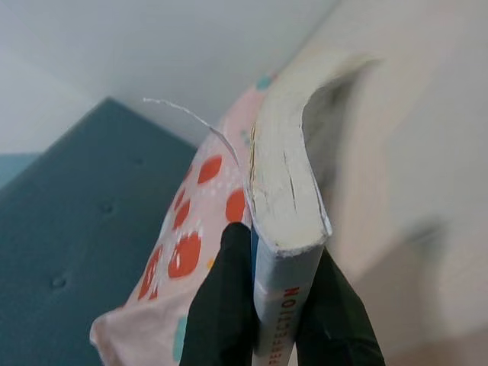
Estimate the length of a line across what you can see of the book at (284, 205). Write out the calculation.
Physical size ≈ 1.7 cm
Opposite edges: (248, 197), (326, 215)
Apparent size = sqrt((326 - 248)^2 + (215 - 197)^2) = 80 px
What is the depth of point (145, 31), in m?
0.89
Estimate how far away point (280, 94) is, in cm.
8.9
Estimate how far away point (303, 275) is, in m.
0.06
